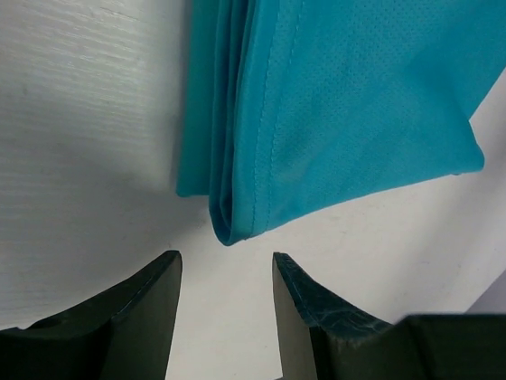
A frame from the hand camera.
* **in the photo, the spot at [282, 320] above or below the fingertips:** Below.
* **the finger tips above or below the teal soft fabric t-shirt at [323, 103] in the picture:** Below.
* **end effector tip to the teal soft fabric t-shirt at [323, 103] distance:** 2.9 in.
